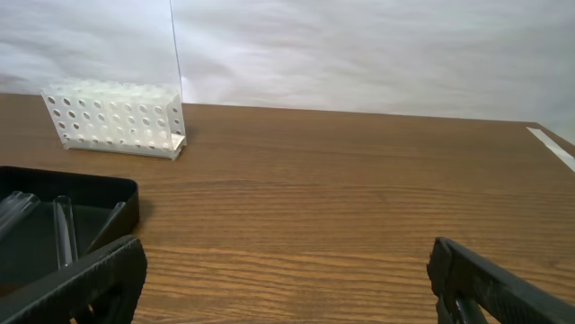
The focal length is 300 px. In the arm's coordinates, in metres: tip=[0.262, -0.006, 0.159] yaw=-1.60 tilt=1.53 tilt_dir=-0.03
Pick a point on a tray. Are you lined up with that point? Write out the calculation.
Tray: pixel (81, 183)
Going straight down, the gripper lands: below the image
Error right in the image ≈ -0.231 m
Error up in the image ≈ 0.201 m
Image right, in the arm's axes = (cos(yaw), sin(yaw)) = (cos(-1.60), sin(-1.60)) = (-0.029, -1.000)
Image up, in the arm's axes = (-sin(yaw), cos(yaw)) = (1.000, -0.029)
Move = error right * image right + error up * image up = -0.231 * (-0.029, -1.000) + 0.201 * (1.000, -0.029) = (0.208, 0.225) m
Target = tip + move = (0.262, -0.006) + (0.208, 0.225) = (0.470, 0.219) m
Distance to move = sqrt(0.208^2 + 0.225^2) = 0.306 m
Lined up (within 0.02 m)? 0.306 >= 0.02, so no
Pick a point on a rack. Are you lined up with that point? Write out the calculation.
Rack: pixel (114, 119)
Going straight down, the gripper lands: below the image
Error right in the image ≈ -0.256 m
Error up in the image ≈ 0.333 m
Image right, in the arm's axes = (cos(yaw), sin(yaw)) = (cos(-1.60), sin(-1.60)) = (-0.029, -1.000)
Image up, in the arm's axes = (-sin(yaw), cos(yaw)) = (1.000, -0.029)
Move = error right * image right + error up * image up = -0.256 * (-0.029, -1.000) + 0.333 * (1.000, -0.029) = (0.340, 0.246) m
Target = tip + move = (0.262, -0.006) + (0.340, 0.246) = (0.602, 0.240) m
Distance to move = sqrt(0.340^2 + 0.246^2) = 0.420 m
Lined up (within 0.02 m)? 0.420 >= 0.02, so no
